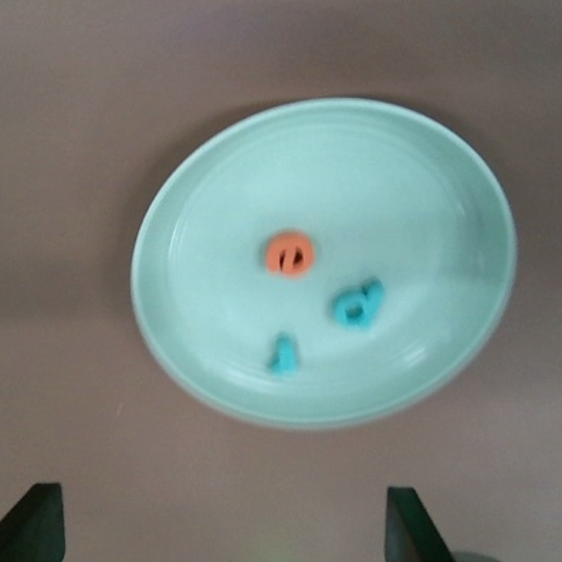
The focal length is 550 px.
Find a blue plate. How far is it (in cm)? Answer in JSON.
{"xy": [342, 342], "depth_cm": 33.6}
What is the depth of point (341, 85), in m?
0.257
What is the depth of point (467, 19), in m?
0.243
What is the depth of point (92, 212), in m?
0.288
